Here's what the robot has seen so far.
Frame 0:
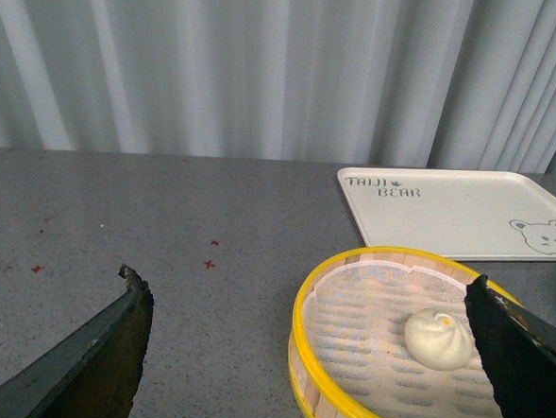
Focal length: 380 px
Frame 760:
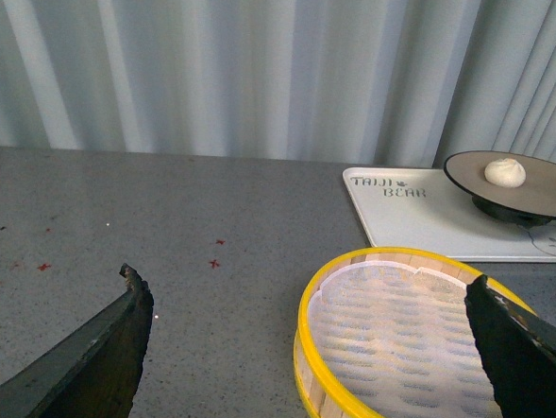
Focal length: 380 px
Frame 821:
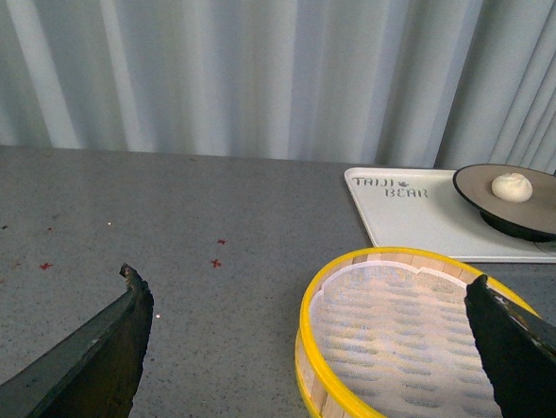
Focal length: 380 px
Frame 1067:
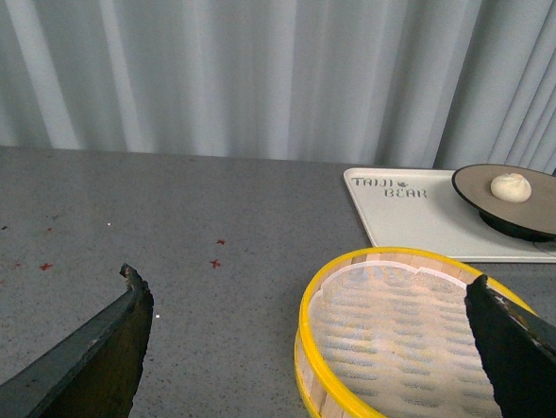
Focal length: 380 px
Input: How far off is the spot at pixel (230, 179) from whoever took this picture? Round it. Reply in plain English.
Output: It's roughly 0.71 m from the lens.
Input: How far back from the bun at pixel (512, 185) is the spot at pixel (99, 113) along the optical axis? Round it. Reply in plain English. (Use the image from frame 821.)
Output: Depth difference is 0.15 m.
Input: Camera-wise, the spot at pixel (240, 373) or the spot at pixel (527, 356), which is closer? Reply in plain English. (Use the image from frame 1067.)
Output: It looks like the spot at pixel (527, 356) is nearer.
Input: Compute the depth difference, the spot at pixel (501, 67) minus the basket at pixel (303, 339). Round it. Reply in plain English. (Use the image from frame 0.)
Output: Roughly 0.37 m.
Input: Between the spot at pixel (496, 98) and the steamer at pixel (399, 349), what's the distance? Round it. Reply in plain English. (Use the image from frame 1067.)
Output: That's roughly 0.55 m.
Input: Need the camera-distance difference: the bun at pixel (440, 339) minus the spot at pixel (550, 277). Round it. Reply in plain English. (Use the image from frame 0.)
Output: -0.16 m, approximately.
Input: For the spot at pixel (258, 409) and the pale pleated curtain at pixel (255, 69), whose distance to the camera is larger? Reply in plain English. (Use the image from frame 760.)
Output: The pale pleated curtain at pixel (255, 69) is further away.
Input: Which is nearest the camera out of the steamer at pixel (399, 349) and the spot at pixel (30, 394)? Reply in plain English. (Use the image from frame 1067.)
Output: The spot at pixel (30, 394), I think.
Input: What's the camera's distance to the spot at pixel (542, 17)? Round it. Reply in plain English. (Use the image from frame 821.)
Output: Looks like 0.61 m.
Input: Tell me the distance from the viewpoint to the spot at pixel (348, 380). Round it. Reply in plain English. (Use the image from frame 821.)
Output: That's 0.32 m.
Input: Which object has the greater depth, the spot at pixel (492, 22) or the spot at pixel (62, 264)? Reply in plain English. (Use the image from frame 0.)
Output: The spot at pixel (492, 22), by depth.
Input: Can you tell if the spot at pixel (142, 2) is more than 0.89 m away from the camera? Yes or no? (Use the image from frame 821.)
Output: no
